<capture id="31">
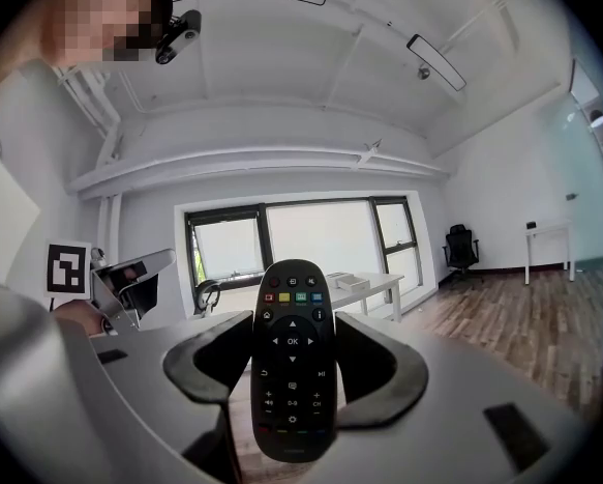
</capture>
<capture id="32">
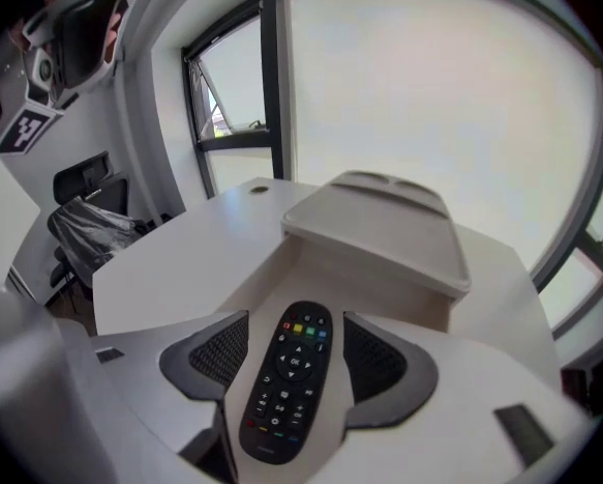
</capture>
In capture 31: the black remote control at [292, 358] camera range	9 centimetres
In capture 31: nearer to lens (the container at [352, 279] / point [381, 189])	the container at [352, 279]
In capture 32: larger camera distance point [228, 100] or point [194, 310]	point [228, 100]
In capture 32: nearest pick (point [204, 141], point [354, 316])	point [354, 316]
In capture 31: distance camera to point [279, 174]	166 centimetres
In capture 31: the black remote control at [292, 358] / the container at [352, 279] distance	137 centimetres
